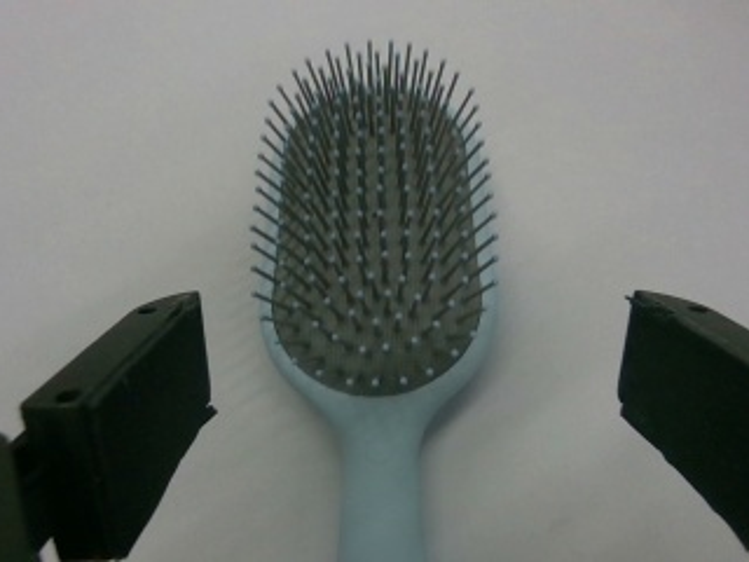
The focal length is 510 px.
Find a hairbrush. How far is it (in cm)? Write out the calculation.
Location: (378, 286)
Opposite edges: (260, 306), (494, 298)
Size in pixels = √((494 - 260)² + (306 - 298)²) = 234 px
Real size ≈ 6.4 cm
Distance from the camera = focal length × real size / size in pixels = 510 × 6.4 / 234 = 13.9 cm
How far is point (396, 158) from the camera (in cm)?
16.0
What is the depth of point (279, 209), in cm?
15.3
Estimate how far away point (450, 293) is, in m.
0.133
